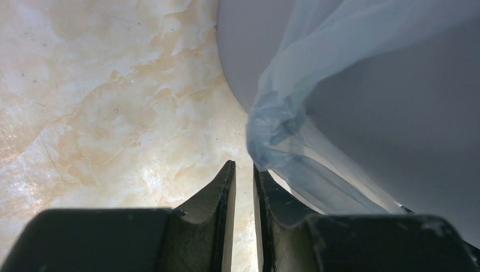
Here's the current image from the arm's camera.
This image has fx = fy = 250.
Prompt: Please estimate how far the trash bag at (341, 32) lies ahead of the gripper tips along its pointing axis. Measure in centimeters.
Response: 2.6 centimeters

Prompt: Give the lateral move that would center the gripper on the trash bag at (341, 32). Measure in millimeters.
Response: 44 millimeters right

